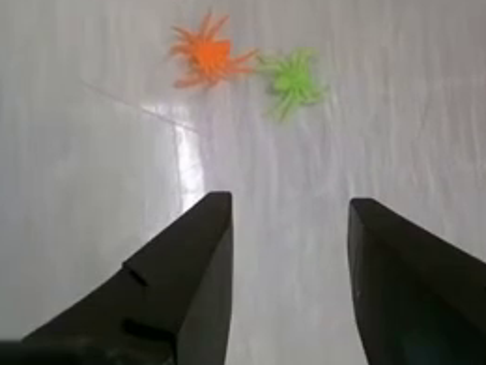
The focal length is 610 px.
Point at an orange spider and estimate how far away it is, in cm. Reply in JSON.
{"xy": [210, 53], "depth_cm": 23.3}
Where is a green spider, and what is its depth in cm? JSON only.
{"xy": [288, 79], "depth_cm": 24.1}
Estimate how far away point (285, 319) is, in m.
0.216
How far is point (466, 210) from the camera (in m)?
0.252
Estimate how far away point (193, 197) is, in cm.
21.7
